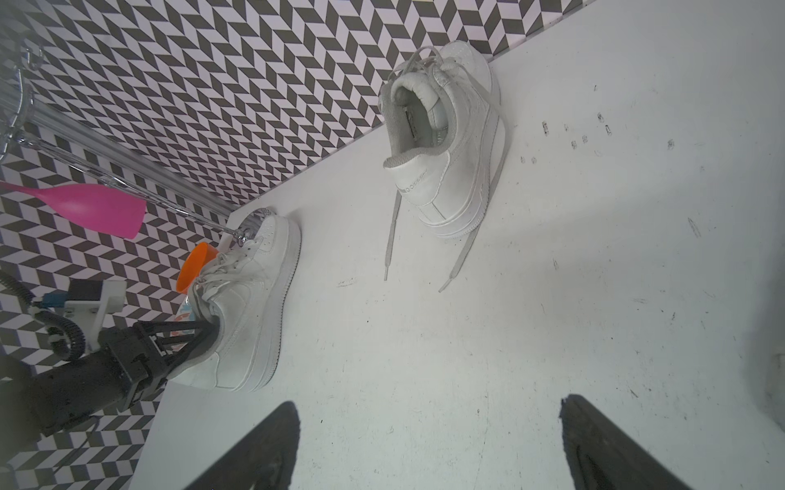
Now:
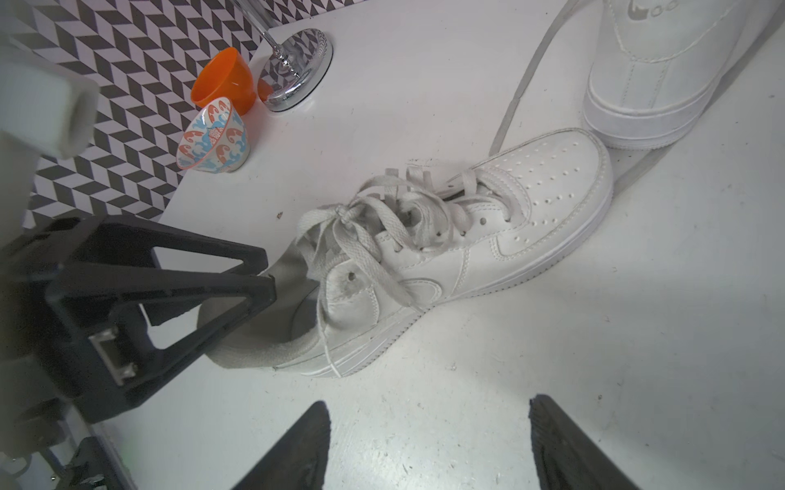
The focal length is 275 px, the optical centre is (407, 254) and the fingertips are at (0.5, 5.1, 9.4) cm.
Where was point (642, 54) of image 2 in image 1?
[419, 203]
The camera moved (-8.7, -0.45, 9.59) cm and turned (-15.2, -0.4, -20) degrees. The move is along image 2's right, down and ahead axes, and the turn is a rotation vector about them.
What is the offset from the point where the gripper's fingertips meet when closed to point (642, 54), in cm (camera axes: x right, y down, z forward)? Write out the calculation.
Match in image 1: (419, 203)
Lens distortion: small
With the camera's turn undone = (419, 203) rotated by (15.2, 0.4, 20) degrees = (454, 132)
Parallax in x = 454 - 642 = -188 px
Pixels from centre = 454 - 407 = 47 px
Depth = (focal length * move right - pixels from centre * move ahead) / parallax = (275 * (-8.7) - 47 * 9.59) / (-188) = (-2392.5 - 450.73) / (-188) = -2843.23 / (-188) = 15.1 cm
Right of the camera ≈ 12.9 cm
Down from the camera ≈ -10.3 cm
Offset = (right, down, depth) - fingertips = (12.9, -10.3, 15.1) - (0.5, 5.1, 9.4) = (12.4, -15.4, 5.7) cm
Would closing now pinch that exact spot? no
